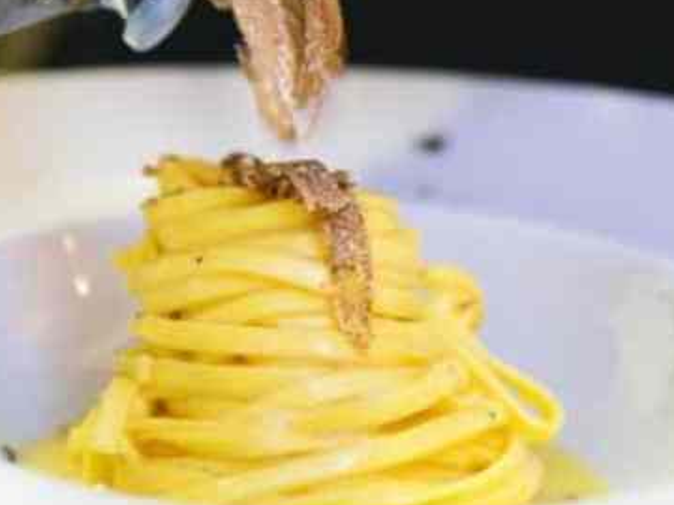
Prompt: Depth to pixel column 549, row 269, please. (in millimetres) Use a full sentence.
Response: In this image, the depth of pixel column 549, row 269 is roughly 494 millimetres.

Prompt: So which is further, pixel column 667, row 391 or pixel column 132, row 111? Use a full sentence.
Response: Of the two, pixel column 667, row 391 and pixel column 132, row 111, the farther is pixel column 132, row 111.

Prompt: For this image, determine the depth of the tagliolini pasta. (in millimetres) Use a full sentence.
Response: The tagliolini pasta appears at a camera distance of 445 millimetres.

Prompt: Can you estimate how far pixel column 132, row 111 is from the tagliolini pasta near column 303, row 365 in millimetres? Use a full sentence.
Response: The Euclidean distance from the tagliolini pasta near column 303, row 365 to pixel column 132, row 111 measures 107 millimetres.

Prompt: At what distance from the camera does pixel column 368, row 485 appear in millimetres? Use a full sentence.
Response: Seen from the camera, pixel column 368, row 485 lies at a depth of 436 millimetres.

